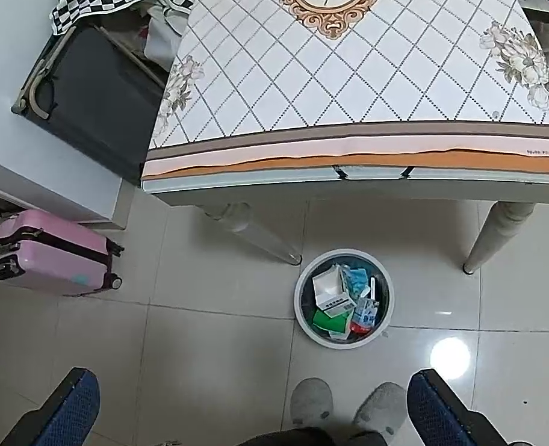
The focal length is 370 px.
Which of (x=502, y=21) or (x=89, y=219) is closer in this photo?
(x=502, y=21)

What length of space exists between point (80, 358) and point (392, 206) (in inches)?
53.45

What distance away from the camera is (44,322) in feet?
4.82

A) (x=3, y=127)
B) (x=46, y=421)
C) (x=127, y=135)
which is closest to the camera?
(x=46, y=421)

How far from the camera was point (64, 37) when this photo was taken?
96.5cm

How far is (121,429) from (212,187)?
1.16 meters

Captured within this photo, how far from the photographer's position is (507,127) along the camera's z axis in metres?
0.41

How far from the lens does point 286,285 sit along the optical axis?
1169 mm

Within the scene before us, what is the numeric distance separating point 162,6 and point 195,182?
95.1cm

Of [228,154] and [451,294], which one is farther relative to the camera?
[451,294]

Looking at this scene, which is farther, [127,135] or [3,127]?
[127,135]

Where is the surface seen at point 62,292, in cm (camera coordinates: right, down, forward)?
(-87.2, 26.8, 133.4)

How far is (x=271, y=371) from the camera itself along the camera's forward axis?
1.09m

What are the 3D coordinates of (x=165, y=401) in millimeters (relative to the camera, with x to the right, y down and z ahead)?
(-383, 624, 1160)

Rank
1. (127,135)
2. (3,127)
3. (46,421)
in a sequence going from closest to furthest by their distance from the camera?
(46,421) → (3,127) → (127,135)

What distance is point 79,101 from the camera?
3.578 feet

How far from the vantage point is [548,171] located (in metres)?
0.38

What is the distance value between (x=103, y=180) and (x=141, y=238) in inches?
11.05

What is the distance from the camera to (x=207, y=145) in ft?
1.84

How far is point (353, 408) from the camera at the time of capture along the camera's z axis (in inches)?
38.37

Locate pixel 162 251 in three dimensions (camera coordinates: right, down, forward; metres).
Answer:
(-0.428, 0.104, 1.370)

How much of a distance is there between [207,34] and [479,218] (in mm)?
924

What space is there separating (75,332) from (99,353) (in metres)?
0.18
